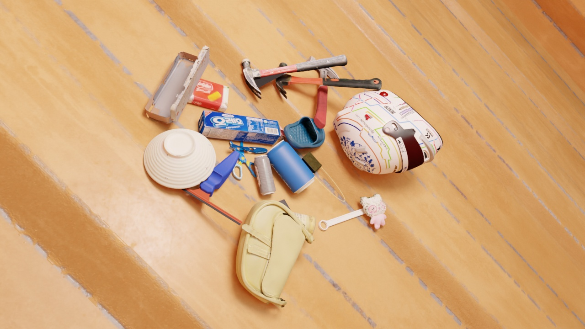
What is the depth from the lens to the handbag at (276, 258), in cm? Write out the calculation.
Opposite edges: (287, 206), (250, 293)
Real size across the view ≈ 23.2 cm
Apparent size = √((287 - 250)² + (293 - 206)²) = 95 px
Focal length ≈ 420 px
Depth = focal length × real size / apparent size = 420 × 23.2 / 95 = 102.6 cm
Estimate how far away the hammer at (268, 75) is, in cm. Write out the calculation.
Opposite edges: (242, 68), (347, 63)
Real size across the view ≈ 32.4 cm
Apparent size = √((347 - 242)² + (68 - 63)²) = 105 px
Depth = focal length × real size / apparent size = 420 × 32.4 / 105 = 129.6 cm
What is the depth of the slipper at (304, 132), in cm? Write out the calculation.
Opposite edges: (283, 132), (324, 132)
Real size across the view ≈ 12.4 cm
Apparent size = 324 - 283 = 41 px
Depth = focal length × real size / apparent size = 420 × 12.4 / 41 = 127.0 cm
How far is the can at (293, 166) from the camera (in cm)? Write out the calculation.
Opposite edges: (274, 146), (307, 187)
Real size across the view ≈ 15.1 cm
Apparent size = √((307 - 274)² + (187 - 146)²) = 53 px
Depth = focal length × real size / apparent size = 420 × 15.1 / 53 = 119.7 cm
